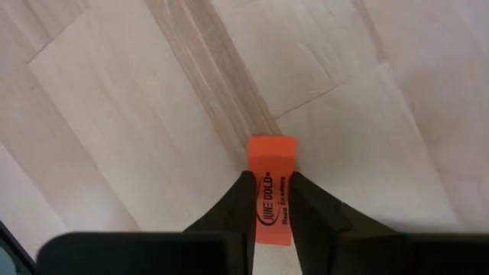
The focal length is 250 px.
Operator: The small orange block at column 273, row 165 closer than 3 cm to the fingertips?
Robot: yes
